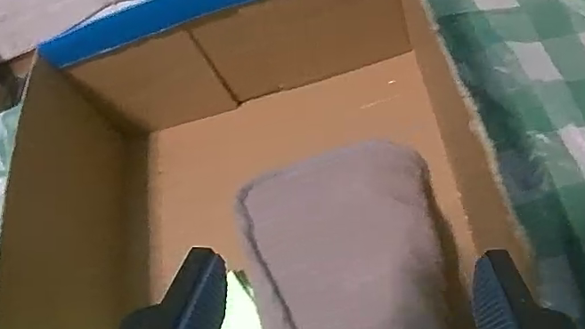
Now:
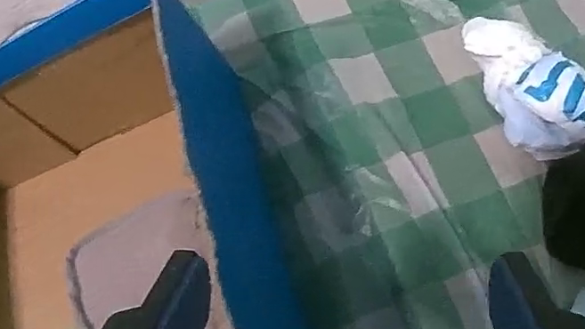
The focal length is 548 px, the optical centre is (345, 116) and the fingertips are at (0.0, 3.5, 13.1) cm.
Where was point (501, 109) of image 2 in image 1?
out of view
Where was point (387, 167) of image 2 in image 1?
[560, 135]
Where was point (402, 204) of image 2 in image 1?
[574, 166]
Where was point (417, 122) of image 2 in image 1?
[580, 102]
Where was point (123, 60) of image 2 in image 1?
[316, 16]
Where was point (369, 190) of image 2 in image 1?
[547, 153]
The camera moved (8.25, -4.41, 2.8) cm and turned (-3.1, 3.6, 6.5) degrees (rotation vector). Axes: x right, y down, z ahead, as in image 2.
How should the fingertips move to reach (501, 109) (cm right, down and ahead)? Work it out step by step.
In image 1: out of view, so can't triangulate
Depth by eye: about 26.8 cm
Right of the camera: about 7.9 cm
Down from the camera: about -0.4 cm
Offset = (right, down, depth) - fingertips = (7.9, -0.4, 26.8) - (0.0, 3.5, 13.1) = (7.9, -3.9, 13.7) cm
Between the fingers? no
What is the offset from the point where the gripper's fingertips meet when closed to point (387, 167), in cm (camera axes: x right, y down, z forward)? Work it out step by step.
In image 1: (560, 135)
Lens distortion: too large to triangulate
Depth by eye: about 27.6 cm
Right of the camera = (x - centre x) * depth / focal length = (387 - 345) * 27.6 / 548 = 2.1 cm
Down from the camera = (y - centre y) * depth / focal length = (167 - 116) * 27.6 / 548 = 2.6 cm
Offset = (right, down, depth) - fingertips = (2.1, 2.6, 27.6) - (0.0, 3.5, 13.1) = (2.1, -0.9, 14.5) cm
Between the fingers? no
